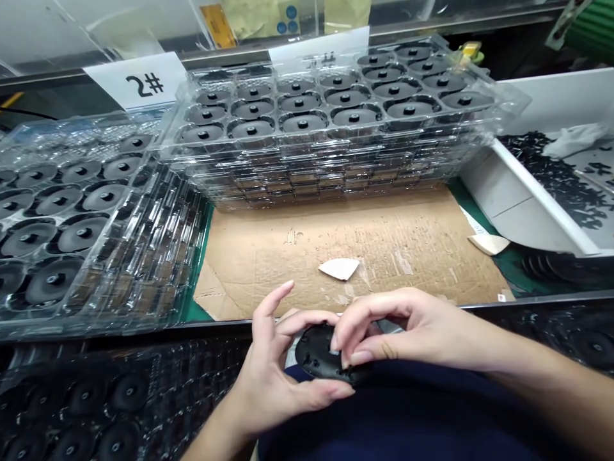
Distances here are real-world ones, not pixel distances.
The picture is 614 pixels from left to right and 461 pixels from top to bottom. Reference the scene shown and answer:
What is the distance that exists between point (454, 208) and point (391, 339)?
1.219 feet

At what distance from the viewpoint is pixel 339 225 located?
0.386 m

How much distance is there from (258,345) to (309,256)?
0.708 ft

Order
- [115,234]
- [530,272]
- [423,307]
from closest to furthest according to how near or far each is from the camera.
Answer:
[423,307] < [115,234] < [530,272]

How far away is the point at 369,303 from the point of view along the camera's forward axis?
0.143 meters

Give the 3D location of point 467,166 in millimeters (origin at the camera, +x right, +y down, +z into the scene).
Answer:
(308, -163, 375)

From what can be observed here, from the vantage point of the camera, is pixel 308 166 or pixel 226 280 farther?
pixel 226 280

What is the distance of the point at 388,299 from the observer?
14.3cm

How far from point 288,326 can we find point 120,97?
77.3 cm

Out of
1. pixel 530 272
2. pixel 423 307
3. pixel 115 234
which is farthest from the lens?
pixel 530 272

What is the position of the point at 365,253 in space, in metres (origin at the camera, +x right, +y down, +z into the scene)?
(0.105, 0.054, 0.352)

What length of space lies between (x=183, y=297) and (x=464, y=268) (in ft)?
1.532

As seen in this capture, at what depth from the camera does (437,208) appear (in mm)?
386

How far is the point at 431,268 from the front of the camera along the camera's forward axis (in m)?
0.330

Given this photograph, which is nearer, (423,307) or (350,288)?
(423,307)

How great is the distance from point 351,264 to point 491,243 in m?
0.243

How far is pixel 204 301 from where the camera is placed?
1.069 ft

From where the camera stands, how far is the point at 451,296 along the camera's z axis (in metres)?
0.307

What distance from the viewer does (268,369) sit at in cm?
14.7

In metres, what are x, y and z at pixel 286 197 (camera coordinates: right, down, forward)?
(-0.041, -0.087, 0.396)

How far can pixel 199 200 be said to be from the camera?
0.407 metres

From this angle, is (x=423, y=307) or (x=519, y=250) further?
(x=519, y=250)

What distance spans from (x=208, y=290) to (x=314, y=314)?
239 millimetres
